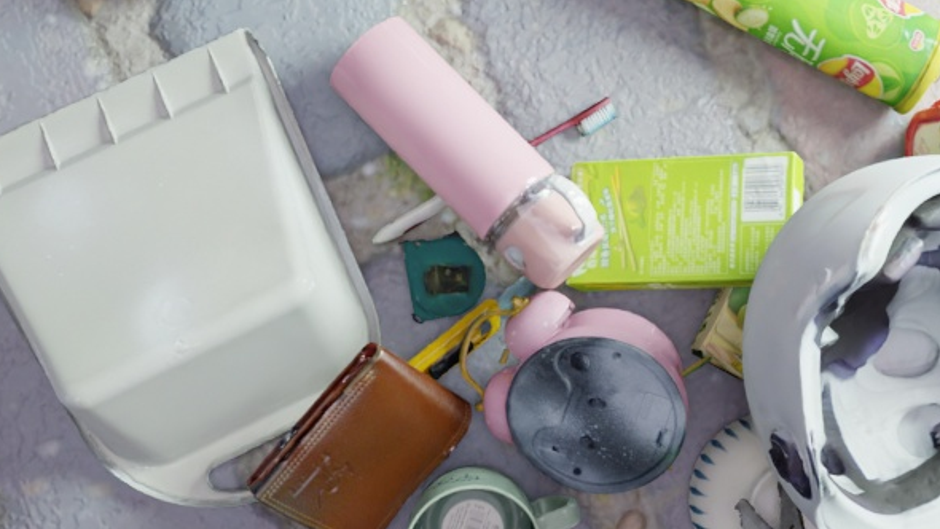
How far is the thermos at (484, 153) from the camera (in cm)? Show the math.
Edges: (351, 44), (581, 267)
Real size across the line of sight ≈ 20.5 cm
Size in pixels = √((581 - 351)² + (267 - 44)²) = 320 px
Focal length ≈ 1460 px
Depth = focal length × real size / size in pixels = 1460 × 20.5 / 320 = 93.5 cm
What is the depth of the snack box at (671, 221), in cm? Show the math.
Edges: (569, 175), (804, 165)
Real size across the line of sight ≈ 15.4 cm
Size in pixels = √((804 - 569)² + (175 - 165)²) = 235 px
Depth = focal length × real size / size in pixels = 1460 × 15.4 / 235 = 95.7 cm
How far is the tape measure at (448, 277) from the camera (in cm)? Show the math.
Edges: (442, 236), (455, 317)
Real size across the line of sight ≈ 5.4 cm
Size in pixels = √((455 - 442)² + (317 - 236)²) = 82 px
Depth = focal length × real size / size in pixels = 1460 × 5.4 / 82 = 96.1 cm
